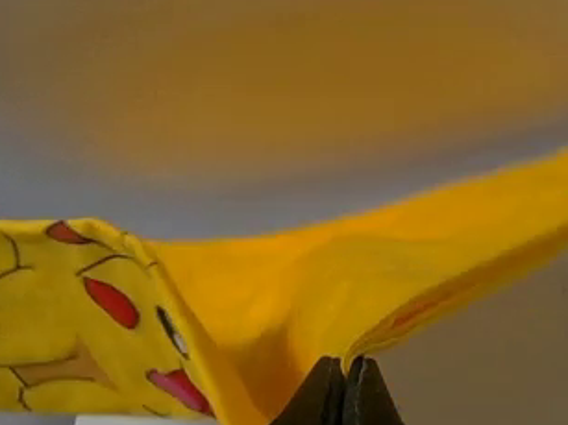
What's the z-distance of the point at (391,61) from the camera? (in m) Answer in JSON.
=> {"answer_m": 0.465}
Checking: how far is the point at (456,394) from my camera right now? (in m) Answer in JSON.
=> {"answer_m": 0.568}
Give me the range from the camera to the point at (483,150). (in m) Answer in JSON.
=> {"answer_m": 0.544}
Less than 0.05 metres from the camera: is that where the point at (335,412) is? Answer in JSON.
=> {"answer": false}
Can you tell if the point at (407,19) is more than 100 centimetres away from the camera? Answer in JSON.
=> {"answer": false}
